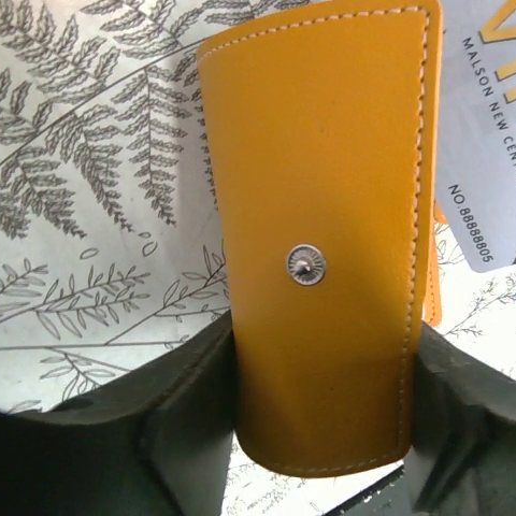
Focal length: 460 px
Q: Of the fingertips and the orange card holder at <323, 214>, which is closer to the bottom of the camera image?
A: The fingertips.
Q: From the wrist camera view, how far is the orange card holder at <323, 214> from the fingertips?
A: Around 6 centimetres.
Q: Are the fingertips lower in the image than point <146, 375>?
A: No.
